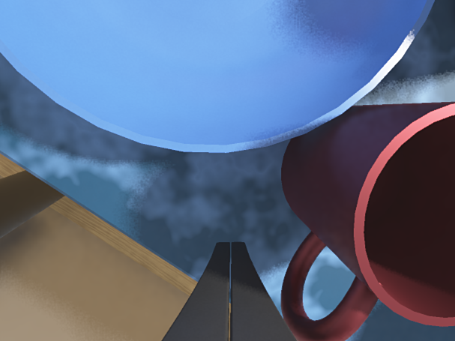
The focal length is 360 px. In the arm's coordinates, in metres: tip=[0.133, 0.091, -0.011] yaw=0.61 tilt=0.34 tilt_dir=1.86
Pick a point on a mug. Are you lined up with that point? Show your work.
Mug: pixel (400, 215)
Spot straight below the gripper: (228, 236)
Gap right in the image: about 0.087 m
Gap up in the image: about 0.013 m
Image right, in the arm's axes = (cos(yaw), sin(yaw)) = (cos(0.61), sin(0.61)) = (0.820, 0.573)
Image up, in the arm's axes = (-sin(yaw), cos(yaw)) = (-0.573, 0.820)
Move = gap right * image right + gap up * image up = 0.087 * (0.820, 0.573) + 0.013 * (-0.573, 0.820) = (0.064, 0.061) m
Target = tip + move = (0.133, 0.091) + (0.064, 0.061) = (0.197, 0.152) m
Length of the move = sqrt(0.064^2 + 0.061^2) = 0.088 m
Lined up (within 0.02 m)? 0.088 >= 0.02, so no
